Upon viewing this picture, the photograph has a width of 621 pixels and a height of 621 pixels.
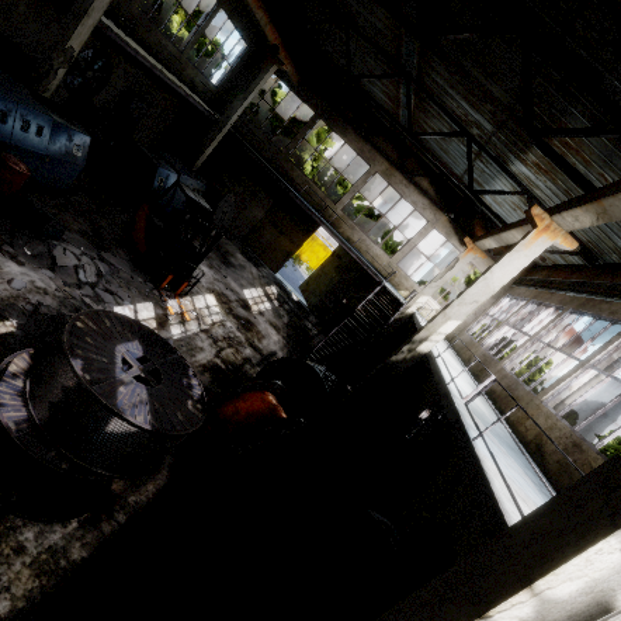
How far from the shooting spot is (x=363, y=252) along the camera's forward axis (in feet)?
79.6

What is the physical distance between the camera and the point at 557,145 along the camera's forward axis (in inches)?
469

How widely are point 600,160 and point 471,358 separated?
29.3 ft

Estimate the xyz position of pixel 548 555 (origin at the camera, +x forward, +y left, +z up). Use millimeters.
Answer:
(2167, -1102, -1152)

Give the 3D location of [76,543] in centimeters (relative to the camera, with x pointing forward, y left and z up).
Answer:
(504, 282, -280)

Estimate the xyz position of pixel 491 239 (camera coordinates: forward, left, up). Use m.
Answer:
(16.69, -6.28, 2.46)

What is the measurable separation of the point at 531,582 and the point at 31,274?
9147mm

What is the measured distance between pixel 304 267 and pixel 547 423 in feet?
94.6

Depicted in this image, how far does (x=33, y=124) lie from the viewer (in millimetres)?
9820

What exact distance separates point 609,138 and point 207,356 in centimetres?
1001

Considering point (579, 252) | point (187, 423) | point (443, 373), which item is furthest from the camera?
point (579, 252)

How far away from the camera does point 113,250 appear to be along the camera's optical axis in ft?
38.9

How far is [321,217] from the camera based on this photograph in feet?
78.2

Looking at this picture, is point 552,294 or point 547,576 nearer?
point 547,576

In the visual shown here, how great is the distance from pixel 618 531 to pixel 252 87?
74.0ft

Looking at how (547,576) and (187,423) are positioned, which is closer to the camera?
(547,576)

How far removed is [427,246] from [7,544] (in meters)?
74.4

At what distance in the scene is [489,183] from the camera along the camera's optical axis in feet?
61.1

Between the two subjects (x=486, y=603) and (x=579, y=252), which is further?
(x=579, y=252)

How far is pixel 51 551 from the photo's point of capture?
4.74 m

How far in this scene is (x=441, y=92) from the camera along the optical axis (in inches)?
596

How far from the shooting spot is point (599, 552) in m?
2.03

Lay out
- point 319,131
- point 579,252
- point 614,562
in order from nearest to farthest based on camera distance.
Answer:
1. point 614,562
2. point 579,252
3. point 319,131
